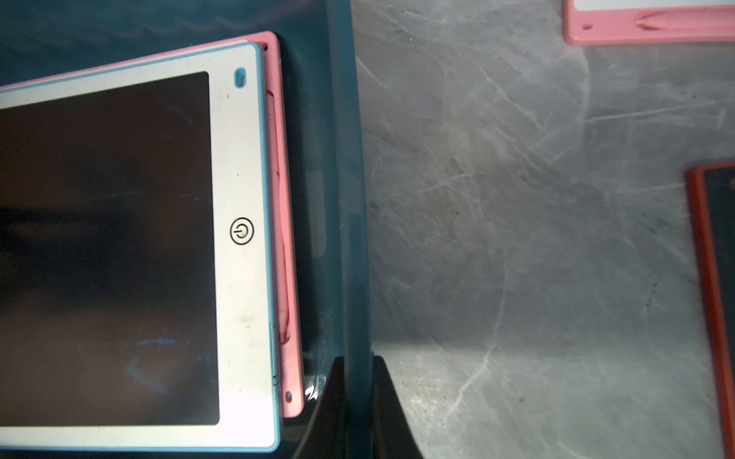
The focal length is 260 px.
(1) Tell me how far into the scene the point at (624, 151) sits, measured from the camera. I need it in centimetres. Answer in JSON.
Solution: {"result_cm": 13.8}
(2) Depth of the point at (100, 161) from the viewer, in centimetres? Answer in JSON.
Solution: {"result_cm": 12.3}
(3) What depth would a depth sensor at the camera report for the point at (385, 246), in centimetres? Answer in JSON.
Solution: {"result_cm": 14.8}
